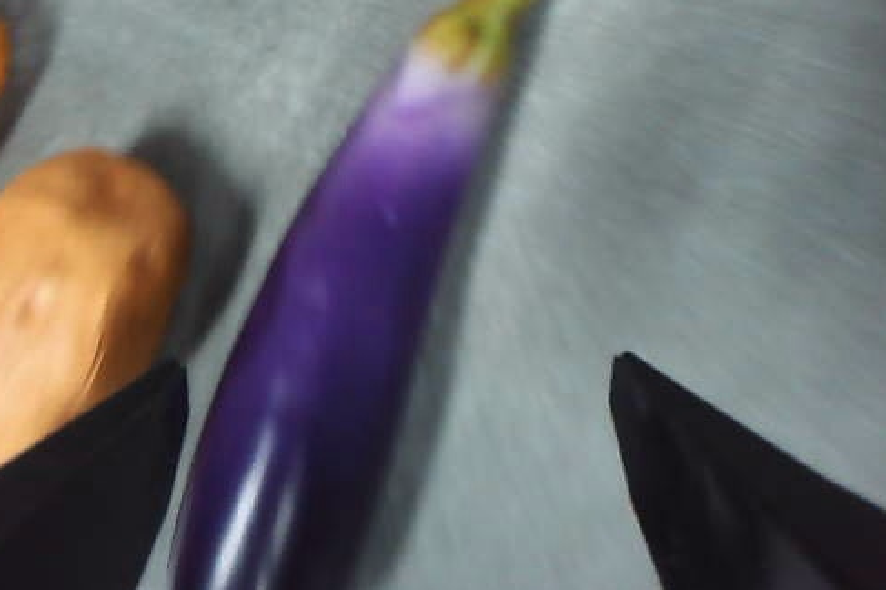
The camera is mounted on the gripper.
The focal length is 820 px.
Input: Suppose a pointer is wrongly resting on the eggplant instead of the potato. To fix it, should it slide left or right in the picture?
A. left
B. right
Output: A
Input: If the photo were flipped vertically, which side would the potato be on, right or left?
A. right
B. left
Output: B
